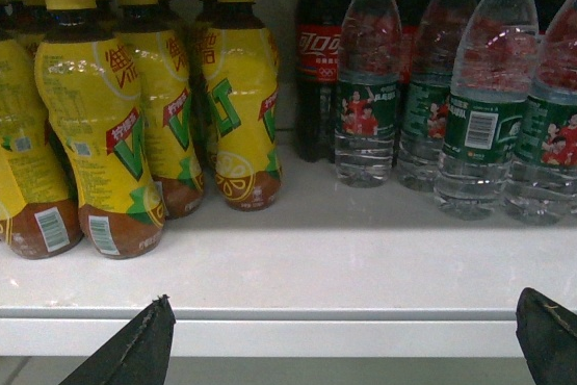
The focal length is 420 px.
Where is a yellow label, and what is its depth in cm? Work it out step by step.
Position in the image: (88, 82)
Edges: (82, 43), (108, 211)
Apparent size = √((108 − 82)² + (211 − 43)²) = 170 px
Real size ≈ 12.0 cm
Depth = focal length × real size ÷ apparent size = 420 × 12.0 ÷ 170 = 29.6 cm
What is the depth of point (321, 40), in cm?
44.2
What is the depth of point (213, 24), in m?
0.342
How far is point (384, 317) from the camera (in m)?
0.305
